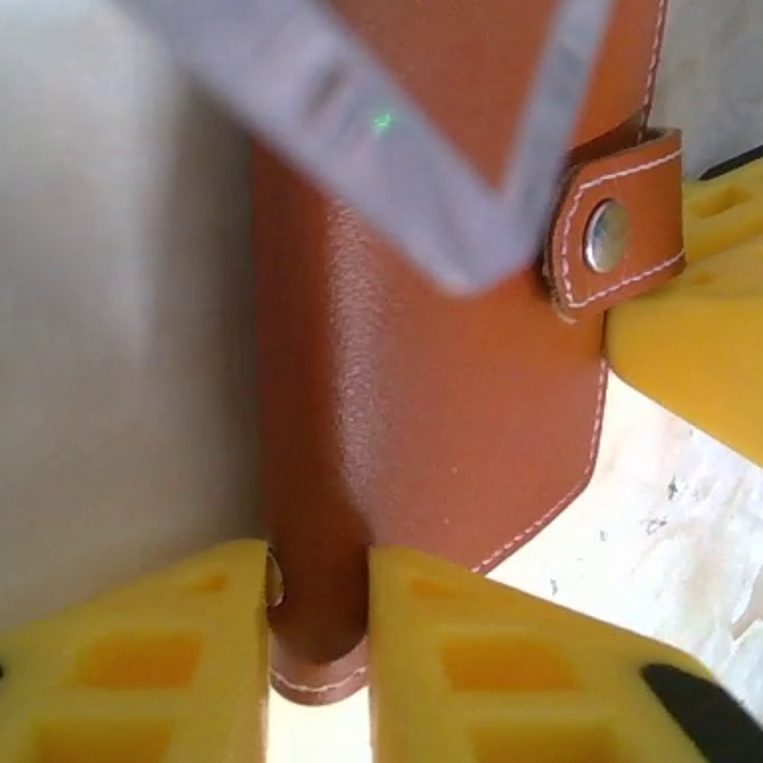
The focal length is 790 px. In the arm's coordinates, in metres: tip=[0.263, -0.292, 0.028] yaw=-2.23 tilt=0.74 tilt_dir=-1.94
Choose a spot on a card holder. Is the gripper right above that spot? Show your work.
Card holder: pixel (430, 386)
Where the gripper would land: (321, 576)
Gap right in the image ≈ 0.017 m
Gap up in the image ≈ 0.020 m
Image right, in the arm's axes = (cos(yaw), sin(yaw)) = (cos(-2.23), sin(-2.23)) = (-0.612, -0.790)
Image up, in the arm's axes = (-sin(yaw), cos(yaw)) = (0.790, -0.612)
Move = gap right × image right + gap up × image up = 0.017 × (-0.612, -0.790) + 0.020 × (0.790, -0.612) = (0.005, -0.026) m
New position = tip + move = (0.263, -0.292) + (0.005, -0.026) = (0.268, -0.318) m
Length of the move = √(0.005² + (-0.026)²) = 0.026 m
Lined up (within 0.02 m)? 0.026 ≥ 0.02, so no
